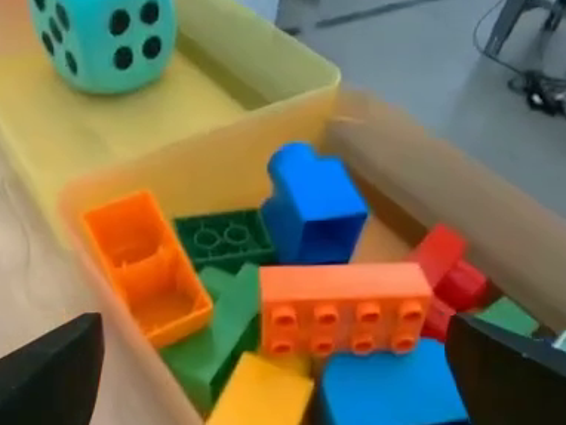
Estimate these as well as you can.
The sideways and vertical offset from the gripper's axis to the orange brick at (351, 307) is 3 centimetres right and 3 centimetres down.
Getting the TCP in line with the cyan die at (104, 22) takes 10 centimetres left and 9 centimetres up.
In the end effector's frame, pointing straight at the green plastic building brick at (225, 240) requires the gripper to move down.
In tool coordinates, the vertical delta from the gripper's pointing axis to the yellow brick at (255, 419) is 7 centimetres down.
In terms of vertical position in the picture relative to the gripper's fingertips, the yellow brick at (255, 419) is further down.
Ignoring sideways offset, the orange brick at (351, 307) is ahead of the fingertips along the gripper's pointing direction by 7 centimetres.
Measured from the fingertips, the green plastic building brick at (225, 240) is 14 centimetres away.
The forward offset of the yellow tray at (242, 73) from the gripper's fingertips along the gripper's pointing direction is 29 centimetres.
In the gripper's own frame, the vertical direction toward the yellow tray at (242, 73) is up.
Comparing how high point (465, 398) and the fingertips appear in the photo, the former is lower.
